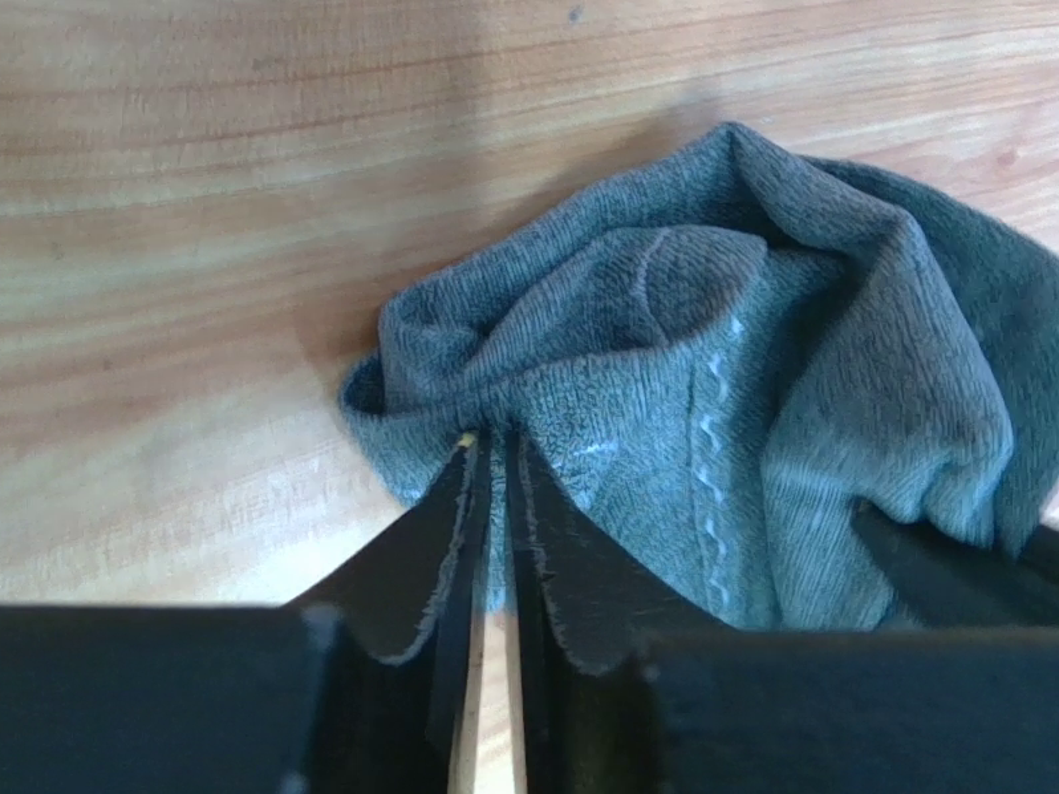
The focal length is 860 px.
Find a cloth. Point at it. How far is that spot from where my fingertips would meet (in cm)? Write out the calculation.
Where the fingertips would meet: at (497, 458), depth ≈ 14.9 cm
Cloth: at (775, 344), depth ≈ 16.6 cm
Ahead = object depth − fingertip depth = 16.6 − 14.9 = 1.7 cm
Right of the fingertips ≈ 5.3 cm
Down from the fingertips ≈ -2.0 cm
Total distance = √(ahead² + right² + down²) = √(1.7² + 5.3² + (-2.0)²) = 5.9 cm
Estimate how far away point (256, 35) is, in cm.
11.9
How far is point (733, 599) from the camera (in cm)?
18.9
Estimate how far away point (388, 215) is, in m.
0.144
